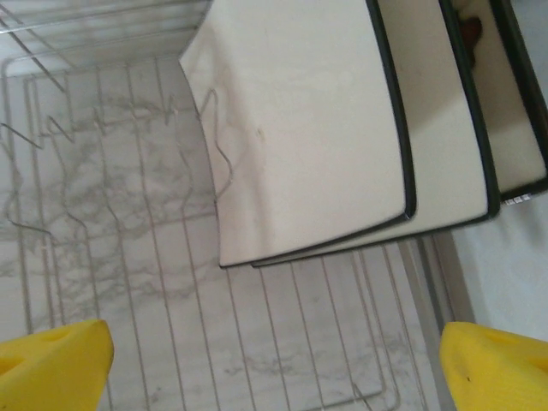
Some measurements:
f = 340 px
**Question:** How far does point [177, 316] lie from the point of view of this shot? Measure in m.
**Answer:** Around 0.328 m

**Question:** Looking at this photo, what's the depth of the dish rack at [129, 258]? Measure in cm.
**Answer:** Around 33.5 cm

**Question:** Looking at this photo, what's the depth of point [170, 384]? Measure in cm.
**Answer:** Around 31.8 cm

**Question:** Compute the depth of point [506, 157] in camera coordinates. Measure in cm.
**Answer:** Around 15.1 cm

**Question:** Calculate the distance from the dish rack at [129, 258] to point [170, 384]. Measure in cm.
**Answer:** Around 12.7 cm

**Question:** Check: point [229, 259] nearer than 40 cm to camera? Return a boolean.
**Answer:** True

